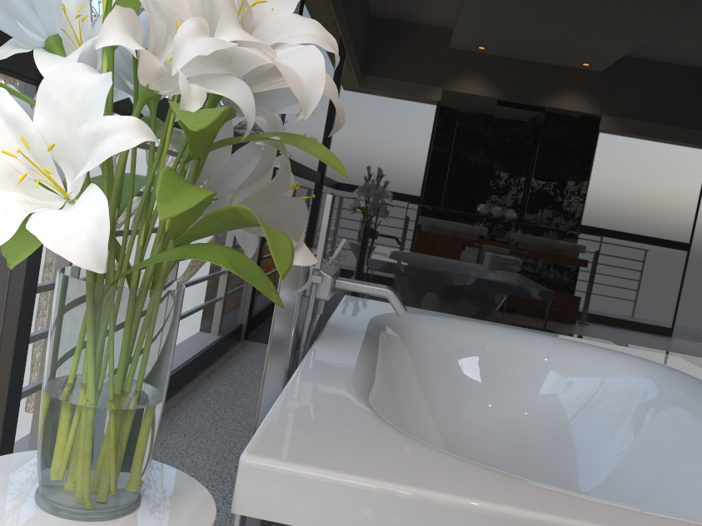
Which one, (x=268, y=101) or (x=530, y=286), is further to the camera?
(x=530, y=286)

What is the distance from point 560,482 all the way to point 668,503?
46cm

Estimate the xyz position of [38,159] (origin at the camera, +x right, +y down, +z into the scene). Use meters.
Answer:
(-0.29, -0.10, 0.68)

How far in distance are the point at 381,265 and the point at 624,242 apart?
132 centimetres

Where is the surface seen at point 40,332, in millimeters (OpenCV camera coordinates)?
(-1448, 324, 3422)

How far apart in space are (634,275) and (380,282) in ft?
4.51

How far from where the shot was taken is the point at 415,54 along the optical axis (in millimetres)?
4016

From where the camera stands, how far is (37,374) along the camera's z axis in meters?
14.9

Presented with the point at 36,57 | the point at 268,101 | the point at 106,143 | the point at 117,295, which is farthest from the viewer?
the point at 268,101

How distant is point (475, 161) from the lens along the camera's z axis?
13.2ft

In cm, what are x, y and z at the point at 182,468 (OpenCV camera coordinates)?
(-50, 62, 221)

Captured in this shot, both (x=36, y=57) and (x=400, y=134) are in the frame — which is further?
(x=400, y=134)

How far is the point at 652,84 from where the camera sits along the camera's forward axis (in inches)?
155

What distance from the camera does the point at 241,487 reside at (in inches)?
39.8

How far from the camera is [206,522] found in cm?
85

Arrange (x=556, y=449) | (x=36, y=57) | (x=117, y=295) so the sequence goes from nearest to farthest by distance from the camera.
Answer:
(x=36, y=57)
(x=117, y=295)
(x=556, y=449)

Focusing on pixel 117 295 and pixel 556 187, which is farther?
pixel 556 187

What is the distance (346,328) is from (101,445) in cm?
141

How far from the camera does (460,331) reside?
2.75m

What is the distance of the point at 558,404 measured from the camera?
2.67m

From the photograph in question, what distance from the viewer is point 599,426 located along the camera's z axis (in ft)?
8.43

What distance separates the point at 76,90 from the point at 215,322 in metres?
5.20

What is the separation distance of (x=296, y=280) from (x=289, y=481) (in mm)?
851
